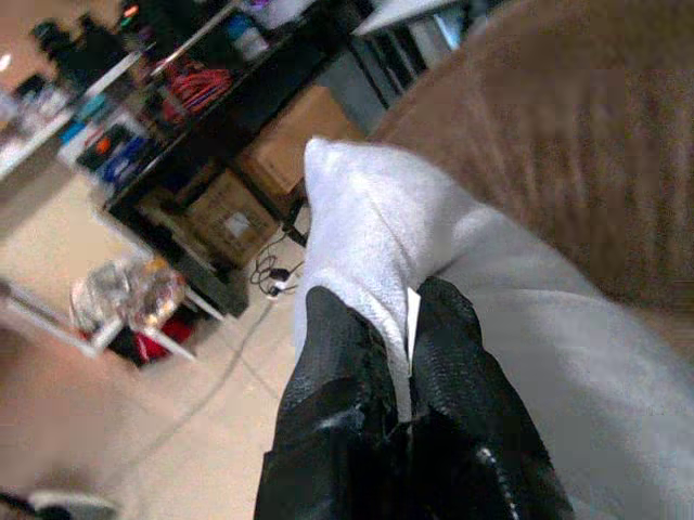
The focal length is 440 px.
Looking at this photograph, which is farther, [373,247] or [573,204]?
[573,204]

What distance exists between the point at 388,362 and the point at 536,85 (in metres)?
0.518

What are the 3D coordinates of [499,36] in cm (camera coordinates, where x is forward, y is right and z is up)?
(53.3, 18.4, 26.8)

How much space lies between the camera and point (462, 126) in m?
0.564

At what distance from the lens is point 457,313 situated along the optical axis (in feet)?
0.243

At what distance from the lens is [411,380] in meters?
0.067

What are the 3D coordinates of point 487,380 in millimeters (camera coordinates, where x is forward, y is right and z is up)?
(63, 20, -18)

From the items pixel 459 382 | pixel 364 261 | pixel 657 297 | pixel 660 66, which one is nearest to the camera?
pixel 459 382

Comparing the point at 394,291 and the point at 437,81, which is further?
the point at 437,81

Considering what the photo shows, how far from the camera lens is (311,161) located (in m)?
0.159

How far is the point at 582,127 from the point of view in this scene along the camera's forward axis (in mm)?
470

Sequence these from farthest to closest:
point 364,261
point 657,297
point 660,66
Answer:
point 657,297 > point 660,66 > point 364,261

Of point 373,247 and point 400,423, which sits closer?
point 400,423

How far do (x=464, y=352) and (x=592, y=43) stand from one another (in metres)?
0.501

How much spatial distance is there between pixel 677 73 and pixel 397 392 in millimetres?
472

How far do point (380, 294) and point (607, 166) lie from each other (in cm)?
48.2

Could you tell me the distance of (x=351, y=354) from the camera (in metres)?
0.065

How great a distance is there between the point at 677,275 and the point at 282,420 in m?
0.540

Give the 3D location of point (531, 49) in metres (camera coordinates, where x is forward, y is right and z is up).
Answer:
(0.495, 0.208, 0.235)

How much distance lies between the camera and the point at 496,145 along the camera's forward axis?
0.547 m

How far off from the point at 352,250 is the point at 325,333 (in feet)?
0.082

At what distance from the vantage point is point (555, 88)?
0.480 metres

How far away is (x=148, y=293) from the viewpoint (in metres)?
1.720
